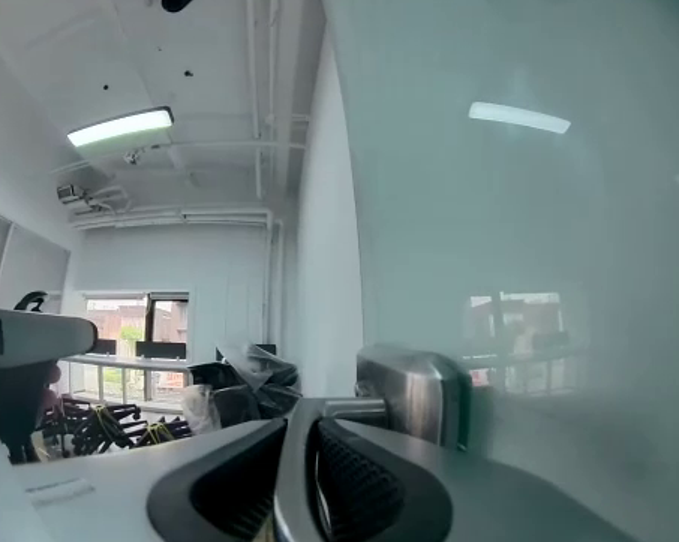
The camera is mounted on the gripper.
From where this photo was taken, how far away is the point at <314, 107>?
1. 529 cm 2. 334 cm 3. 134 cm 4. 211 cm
4.
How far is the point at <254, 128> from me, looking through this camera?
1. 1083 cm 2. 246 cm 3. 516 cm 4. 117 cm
2.
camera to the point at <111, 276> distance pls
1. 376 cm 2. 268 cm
2.
